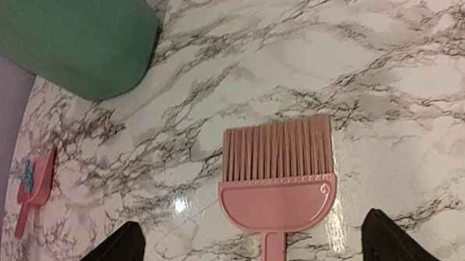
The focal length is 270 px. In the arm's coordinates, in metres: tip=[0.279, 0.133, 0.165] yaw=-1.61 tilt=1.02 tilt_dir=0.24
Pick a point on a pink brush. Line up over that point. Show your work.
Pink brush: at (278, 187)
Spot straight below the gripper: (316, 234)
Gap right in the image ~ -0.033 m
Gap up in the image ~ 0.048 m
Image right, in the arm's axes = (cos(yaw), sin(yaw)) = (cos(-1.61), sin(-1.61)) = (-0.039, -0.999)
Image up, in the arm's axes = (-sin(yaw), cos(yaw)) = (0.999, -0.039)
Move = gap right * image right + gap up * image up = -0.033 * (-0.039, -0.999) + 0.048 * (0.999, -0.039) = (0.049, 0.031) m
New position = tip + move = (0.279, 0.133) + (0.049, 0.031) = (0.328, 0.164) m
Distance to move = sqrt(0.049**2 + 0.031**2) = 0.058 m
Already lined up (within 0.02 m)? 0.058 >= 0.02, so no
